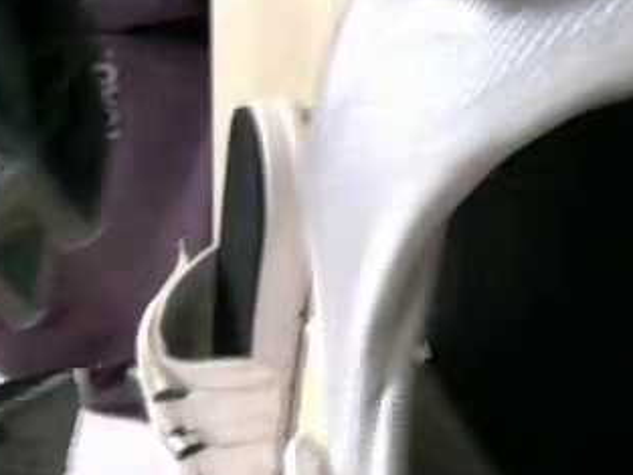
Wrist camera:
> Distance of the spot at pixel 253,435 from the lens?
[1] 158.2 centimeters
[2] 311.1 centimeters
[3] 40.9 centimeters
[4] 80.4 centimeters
[3] 40.9 centimeters
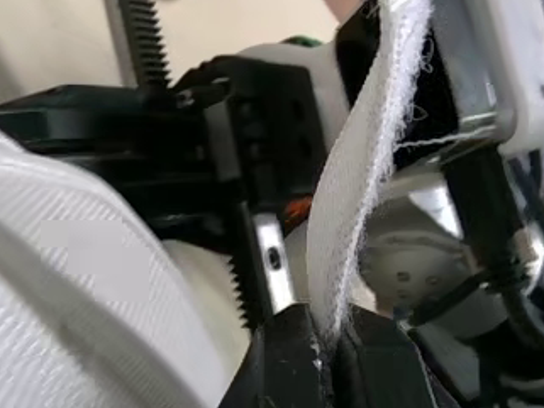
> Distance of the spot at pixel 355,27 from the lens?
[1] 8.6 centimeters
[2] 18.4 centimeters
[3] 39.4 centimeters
[2] 18.4 centimeters
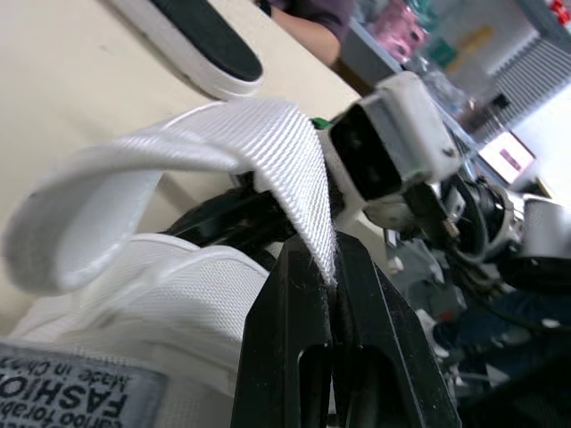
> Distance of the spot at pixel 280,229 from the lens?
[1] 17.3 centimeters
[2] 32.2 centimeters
[1] 17.3 centimeters
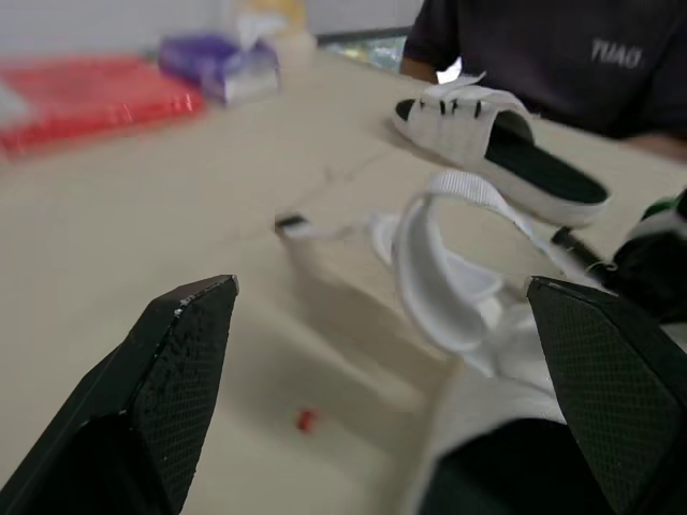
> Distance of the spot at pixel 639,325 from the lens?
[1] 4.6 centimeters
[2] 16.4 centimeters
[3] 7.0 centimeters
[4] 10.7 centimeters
[3] 7.0 centimeters
